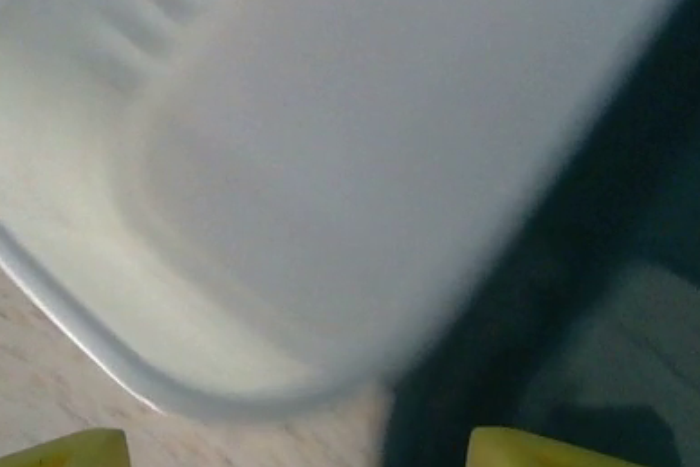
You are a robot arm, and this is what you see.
- lateral/vertical alignment correction for the white tub @ [392, 85]
- Right by 3.1 cm / up by 0.7 cm
- can u tell if the teal tub @ [681, 302] is left or right of gripper
- Right
- Along the gripper's pointing direction, would the teal tub @ [681, 302] lie beyond a 5 cm advance?
- Yes
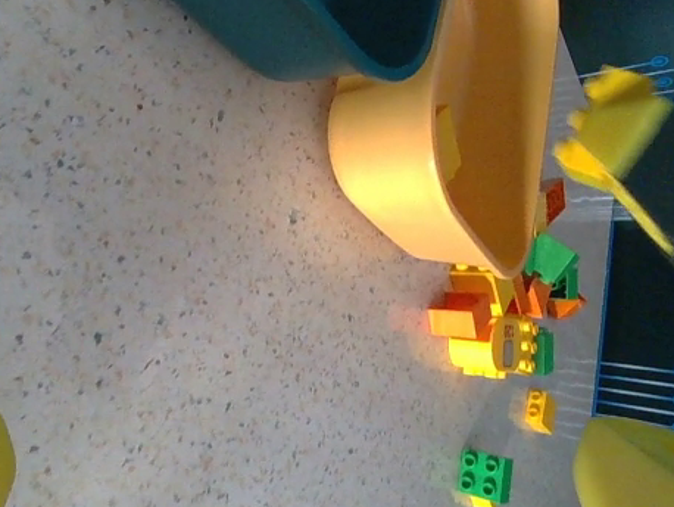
- lateral/vertical alignment correction for the green brick @ [484, 475]
- Right by 14.1 cm / down by 27.1 cm
- Along the gripper's pointing direction, would the green brick @ [484, 475] lie beyond a 9.1 cm advance?
- Yes
